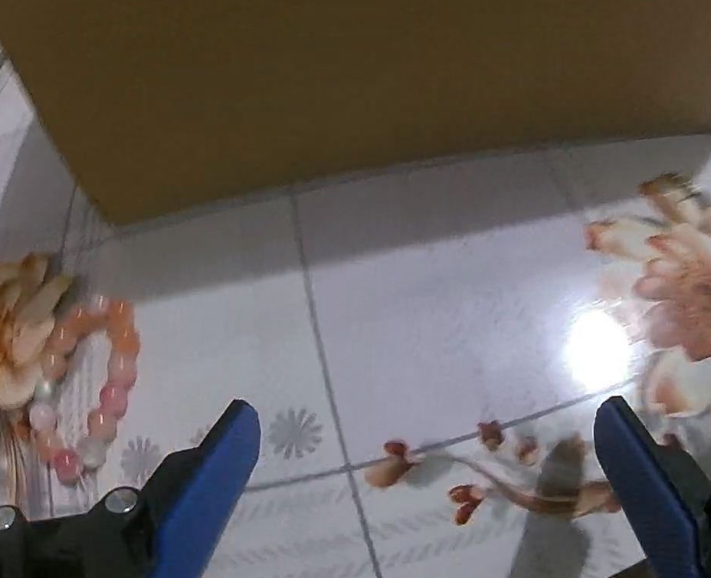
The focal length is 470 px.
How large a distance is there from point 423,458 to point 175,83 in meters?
0.127

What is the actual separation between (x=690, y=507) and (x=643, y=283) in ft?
0.330

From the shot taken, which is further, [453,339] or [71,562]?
[453,339]

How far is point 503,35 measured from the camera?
124mm

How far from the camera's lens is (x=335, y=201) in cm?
16.6

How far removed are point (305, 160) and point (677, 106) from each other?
0.531ft

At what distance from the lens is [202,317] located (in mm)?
147

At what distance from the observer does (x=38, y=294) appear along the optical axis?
0.511 feet

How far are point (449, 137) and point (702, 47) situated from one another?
0.372 feet

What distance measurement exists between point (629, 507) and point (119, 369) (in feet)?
0.488

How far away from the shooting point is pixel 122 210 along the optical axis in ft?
0.526

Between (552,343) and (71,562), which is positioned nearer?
(71,562)

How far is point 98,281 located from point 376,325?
4.13 inches

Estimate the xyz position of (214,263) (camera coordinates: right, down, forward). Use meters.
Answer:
(-0.049, -0.009, 0.157)

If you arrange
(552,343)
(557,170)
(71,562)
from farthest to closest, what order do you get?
(557,170) > (552,343) > (71,562)

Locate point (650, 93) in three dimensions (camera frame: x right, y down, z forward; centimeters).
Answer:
(11.7, -8.1, 15.2)

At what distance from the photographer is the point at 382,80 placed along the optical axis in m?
0.135

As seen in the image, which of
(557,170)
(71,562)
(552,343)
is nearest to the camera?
(71,562)

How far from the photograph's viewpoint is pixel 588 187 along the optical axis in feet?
0.535

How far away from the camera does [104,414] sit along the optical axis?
13.1cm

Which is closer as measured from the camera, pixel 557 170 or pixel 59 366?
pixel 59 366

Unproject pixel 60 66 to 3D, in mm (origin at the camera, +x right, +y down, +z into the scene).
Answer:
(-87, -61, 103)

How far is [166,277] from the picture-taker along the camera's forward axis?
0.511ft
